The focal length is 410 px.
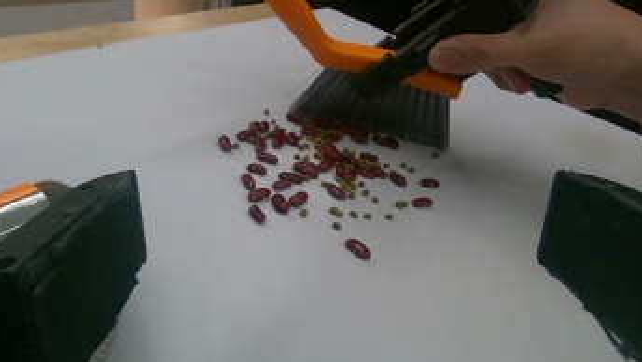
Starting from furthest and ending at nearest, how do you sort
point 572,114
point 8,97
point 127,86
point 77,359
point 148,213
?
point 572,114 > point 127,86 > point 8,97 > point 148,213 > point 77,359

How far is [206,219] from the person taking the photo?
239 mm

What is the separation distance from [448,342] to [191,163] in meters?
0.19

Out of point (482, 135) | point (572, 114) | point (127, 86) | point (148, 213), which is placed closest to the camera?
point (148, 213)

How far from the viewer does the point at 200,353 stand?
176mm

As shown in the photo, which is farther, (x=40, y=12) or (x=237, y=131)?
(x=40, y=12)

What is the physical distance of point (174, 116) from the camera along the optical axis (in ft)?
1.04

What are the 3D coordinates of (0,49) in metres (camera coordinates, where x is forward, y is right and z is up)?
(0.376, -0.314, 0.129)

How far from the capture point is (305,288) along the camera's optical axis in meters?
0.22

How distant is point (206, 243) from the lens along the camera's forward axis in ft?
0.74

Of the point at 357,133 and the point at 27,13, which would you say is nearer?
the point at 357,133

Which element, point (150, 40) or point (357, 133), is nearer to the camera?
point (357, 133)

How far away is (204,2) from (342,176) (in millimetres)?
1715

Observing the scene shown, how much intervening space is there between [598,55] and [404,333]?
0.20m

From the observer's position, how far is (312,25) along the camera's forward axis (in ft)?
0.97

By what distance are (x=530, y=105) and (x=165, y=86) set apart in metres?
0.43

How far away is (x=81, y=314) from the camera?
0.222ft

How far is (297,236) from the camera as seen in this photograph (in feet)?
0.80

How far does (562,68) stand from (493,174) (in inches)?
4.57

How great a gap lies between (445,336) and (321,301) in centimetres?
6.6

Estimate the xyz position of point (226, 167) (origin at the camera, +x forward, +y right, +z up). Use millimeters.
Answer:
(283, -67, 10)

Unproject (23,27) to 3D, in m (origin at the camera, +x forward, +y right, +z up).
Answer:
(1.274, -0.987, 0.511)

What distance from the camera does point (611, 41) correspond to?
0.824 feet
